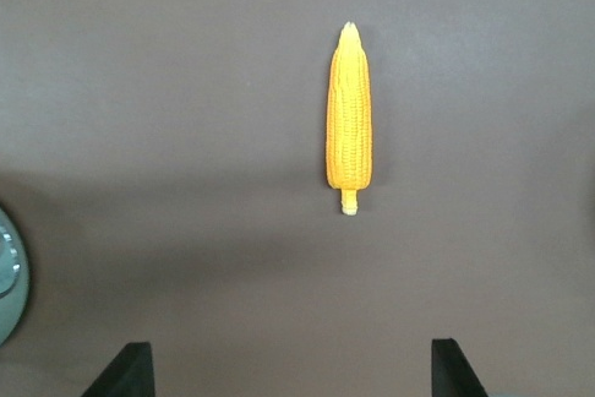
Is the separation between the yellow corn and the tool tip below 85 cm? Yes
